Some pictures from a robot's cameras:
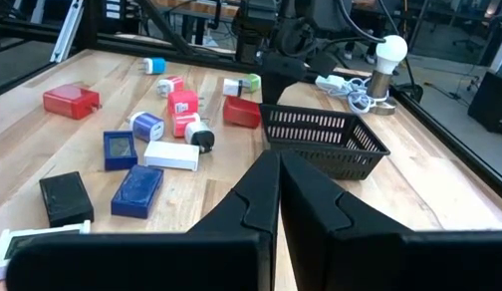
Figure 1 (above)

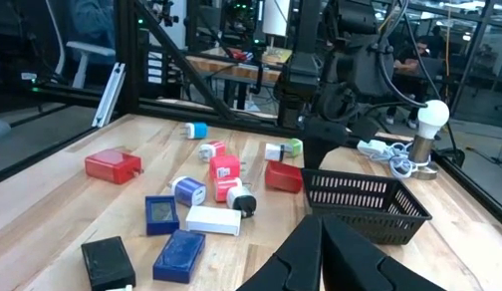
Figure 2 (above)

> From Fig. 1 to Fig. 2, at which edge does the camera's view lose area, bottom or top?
Bottom
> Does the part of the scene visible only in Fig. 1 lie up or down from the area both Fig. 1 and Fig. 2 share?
Down
